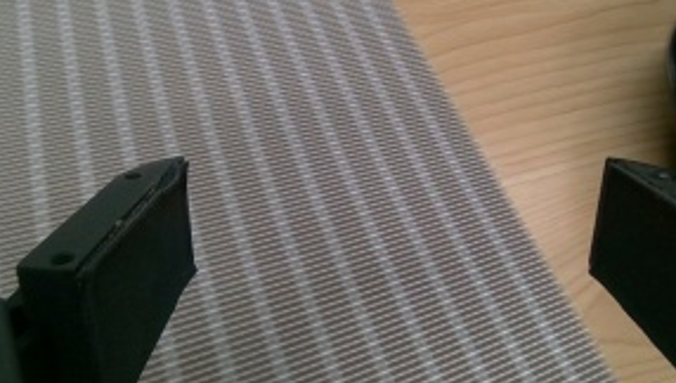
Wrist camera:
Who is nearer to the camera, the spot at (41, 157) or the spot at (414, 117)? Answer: Closer: the spot at (41, 157)
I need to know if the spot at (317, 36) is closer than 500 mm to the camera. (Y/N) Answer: Y
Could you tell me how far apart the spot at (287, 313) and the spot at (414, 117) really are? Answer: About 84 mm apart.
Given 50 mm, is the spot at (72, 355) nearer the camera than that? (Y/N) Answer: N
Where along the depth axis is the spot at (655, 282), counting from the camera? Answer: Its depth is about 83 mm.
